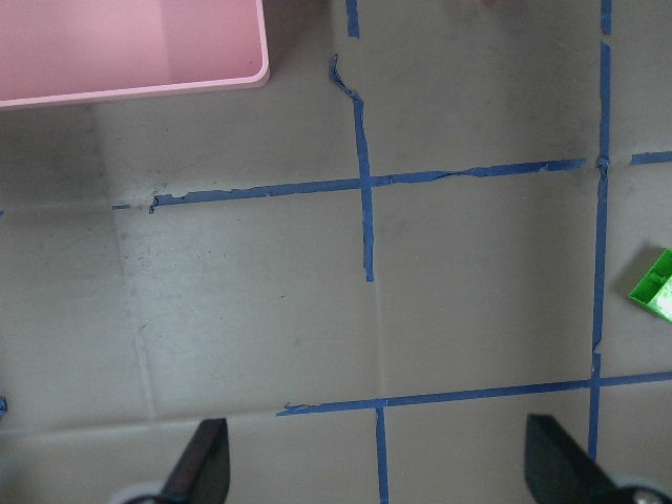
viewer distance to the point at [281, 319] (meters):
0.509
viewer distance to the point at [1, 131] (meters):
0.464
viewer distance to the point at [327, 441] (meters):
0.540
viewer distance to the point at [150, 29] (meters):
0.446
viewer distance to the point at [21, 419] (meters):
0.526
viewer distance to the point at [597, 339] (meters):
0.523
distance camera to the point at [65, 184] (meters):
0.475
